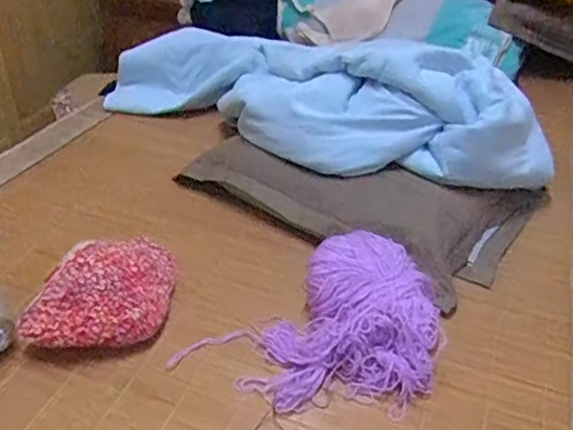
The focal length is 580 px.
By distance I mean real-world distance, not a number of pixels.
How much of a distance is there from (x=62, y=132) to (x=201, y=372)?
1.915 feet

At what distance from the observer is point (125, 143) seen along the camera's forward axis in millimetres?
1019

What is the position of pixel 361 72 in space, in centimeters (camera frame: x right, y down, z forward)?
(11.0, -20.9, 85.7)

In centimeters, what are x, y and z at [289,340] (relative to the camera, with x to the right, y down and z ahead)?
(0.3, 14.3, 66.3)

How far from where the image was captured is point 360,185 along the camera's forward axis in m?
0.847

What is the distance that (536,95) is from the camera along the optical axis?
1501 millimetres

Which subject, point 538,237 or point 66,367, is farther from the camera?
point 538,237

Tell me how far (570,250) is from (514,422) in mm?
341

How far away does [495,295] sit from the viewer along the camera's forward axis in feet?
2.575

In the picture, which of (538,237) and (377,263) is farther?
(538,237)

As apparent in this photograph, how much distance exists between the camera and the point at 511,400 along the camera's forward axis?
0.641 m

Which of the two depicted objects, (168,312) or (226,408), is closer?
(226,408)

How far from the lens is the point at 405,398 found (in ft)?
2.052

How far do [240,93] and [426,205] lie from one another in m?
0.345

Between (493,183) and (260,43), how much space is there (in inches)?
22.60

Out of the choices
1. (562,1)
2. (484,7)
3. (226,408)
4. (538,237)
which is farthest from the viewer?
(484,7)

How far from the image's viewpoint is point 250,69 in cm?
114.4

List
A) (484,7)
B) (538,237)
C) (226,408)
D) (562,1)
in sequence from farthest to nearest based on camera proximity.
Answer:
(484,7)
(562,1)
(538,237)
(226,408)

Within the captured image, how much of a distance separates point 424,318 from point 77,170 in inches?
24.71

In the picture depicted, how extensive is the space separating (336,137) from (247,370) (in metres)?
0.365

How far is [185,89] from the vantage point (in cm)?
121.8

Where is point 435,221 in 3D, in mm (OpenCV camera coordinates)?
(217, 9, 847)

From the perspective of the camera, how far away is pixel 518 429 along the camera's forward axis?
24.19 inches
